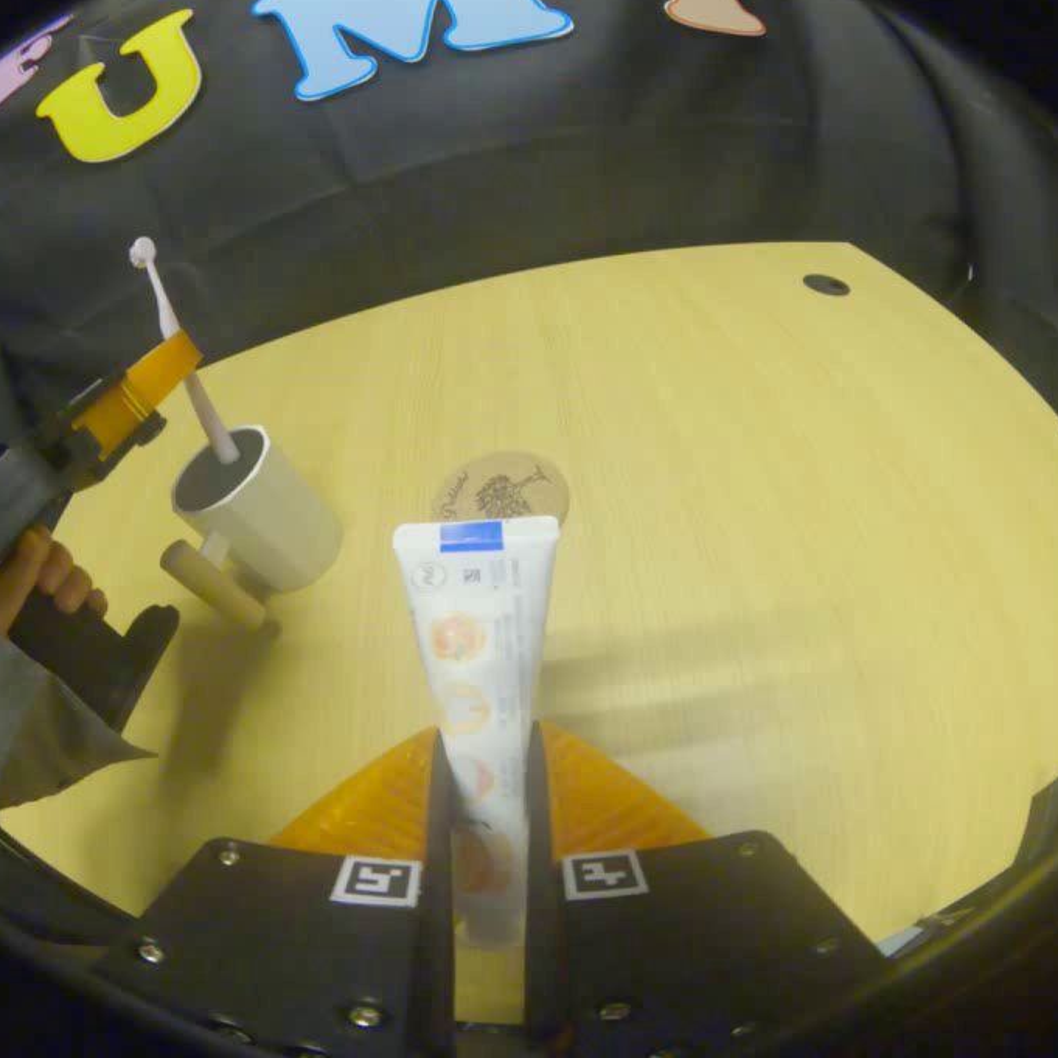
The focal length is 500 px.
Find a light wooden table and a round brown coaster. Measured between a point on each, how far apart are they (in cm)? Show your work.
Light wooden table: at (808, 530), depth ≈ 25.2 cm
Round brown coaster: at (501, 487), depth ≈ 33.5 cm
Difference in the image plane ≈ 18.5 cm
Depth difference = 33.5 − 25.2 = 8.3 cm
Total distance = √(difference in the image plane² + depth difference²) = √(18.5² + 8.3²) = 20.3 cm
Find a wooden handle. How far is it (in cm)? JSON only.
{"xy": [215, 584], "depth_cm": 23.7}
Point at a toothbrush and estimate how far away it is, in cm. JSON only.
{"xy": [207, 415], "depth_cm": 25.4}
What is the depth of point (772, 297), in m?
0.418
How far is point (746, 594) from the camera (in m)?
0.240
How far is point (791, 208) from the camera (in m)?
0.457
